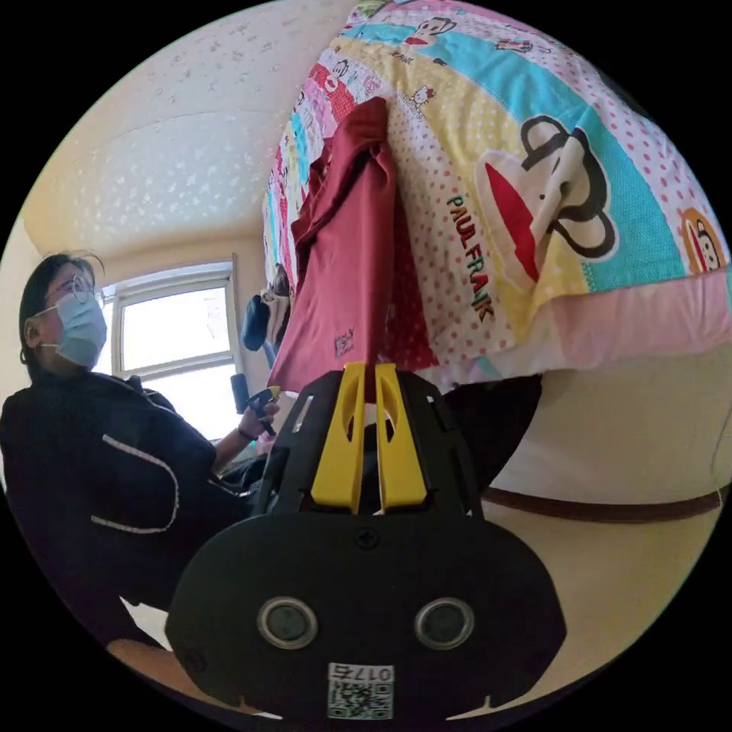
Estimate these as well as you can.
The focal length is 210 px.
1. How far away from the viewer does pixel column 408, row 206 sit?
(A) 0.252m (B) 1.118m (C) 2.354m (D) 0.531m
A
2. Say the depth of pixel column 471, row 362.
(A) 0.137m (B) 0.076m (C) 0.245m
C
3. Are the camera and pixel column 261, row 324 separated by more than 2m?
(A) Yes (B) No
B
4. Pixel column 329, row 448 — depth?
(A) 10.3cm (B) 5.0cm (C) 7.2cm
C
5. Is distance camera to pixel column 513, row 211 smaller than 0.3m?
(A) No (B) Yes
B
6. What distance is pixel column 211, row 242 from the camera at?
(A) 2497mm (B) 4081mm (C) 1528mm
C
